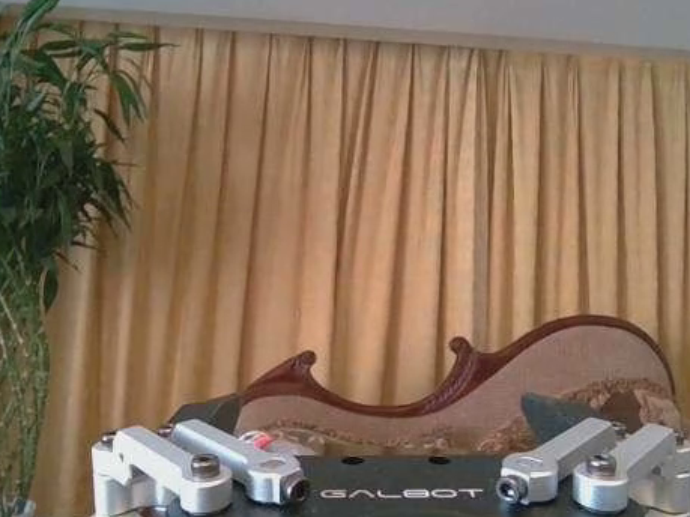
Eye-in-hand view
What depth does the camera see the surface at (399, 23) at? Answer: about 255.8cm
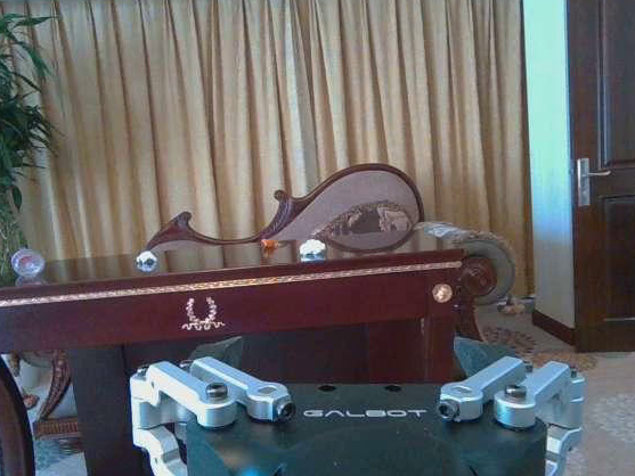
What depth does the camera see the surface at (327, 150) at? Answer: about 311.6cm
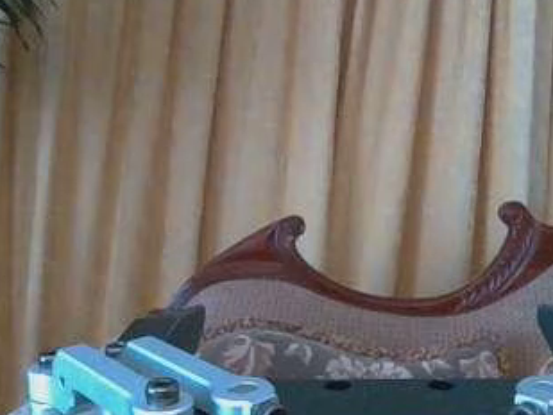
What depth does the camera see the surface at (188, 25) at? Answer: about 231.3cm
